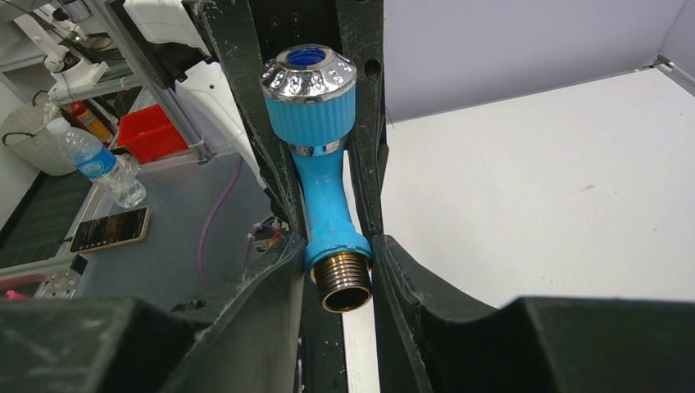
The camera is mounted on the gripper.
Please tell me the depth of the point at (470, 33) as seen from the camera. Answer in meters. 0.682 meters
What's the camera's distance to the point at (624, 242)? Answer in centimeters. 50.2 centimeters
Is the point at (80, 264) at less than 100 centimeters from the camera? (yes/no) Yes
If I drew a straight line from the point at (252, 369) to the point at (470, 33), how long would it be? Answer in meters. 0.753 meters
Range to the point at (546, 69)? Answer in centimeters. 75.8 centimeters
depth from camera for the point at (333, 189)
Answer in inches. 6.1 inches
